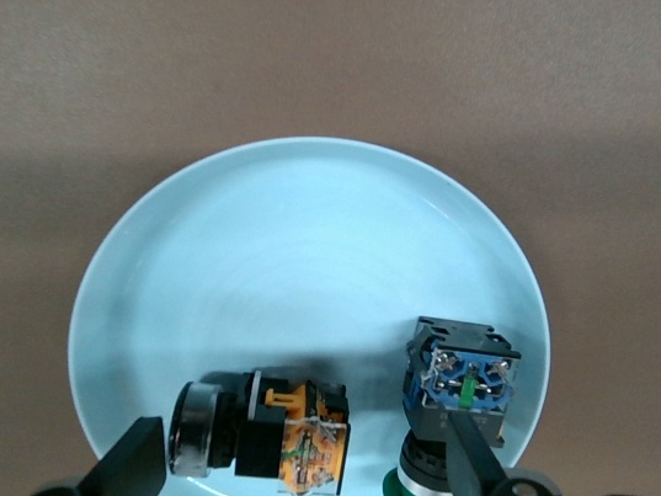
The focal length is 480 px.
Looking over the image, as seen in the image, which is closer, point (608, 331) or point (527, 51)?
point (527, 51)

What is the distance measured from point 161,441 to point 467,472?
92 millimetres

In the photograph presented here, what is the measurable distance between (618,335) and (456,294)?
0.077m

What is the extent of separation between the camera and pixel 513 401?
19.5 cm

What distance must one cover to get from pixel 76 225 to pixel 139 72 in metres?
0.066

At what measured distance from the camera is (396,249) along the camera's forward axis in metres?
0.192

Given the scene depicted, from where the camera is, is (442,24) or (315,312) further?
(315,312)

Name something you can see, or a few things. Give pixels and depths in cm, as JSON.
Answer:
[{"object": "light blue plate", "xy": [299, 240], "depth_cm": 19.1}, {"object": "orange switch", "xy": [264, 437], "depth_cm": 17.8}]

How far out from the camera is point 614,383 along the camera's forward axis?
0.693 ft

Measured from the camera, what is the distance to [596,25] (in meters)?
0.174

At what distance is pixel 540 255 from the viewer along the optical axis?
19.6 centimetres

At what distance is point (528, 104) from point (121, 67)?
15.4cm

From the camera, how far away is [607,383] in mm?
211

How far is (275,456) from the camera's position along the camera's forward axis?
0.180 meters

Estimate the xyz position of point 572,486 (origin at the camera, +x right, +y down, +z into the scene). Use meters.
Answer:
(0.116, 0.114, 0.224)

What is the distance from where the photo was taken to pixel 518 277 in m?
0.182

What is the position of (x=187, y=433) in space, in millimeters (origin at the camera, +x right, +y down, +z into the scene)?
(-52, 68, 176)
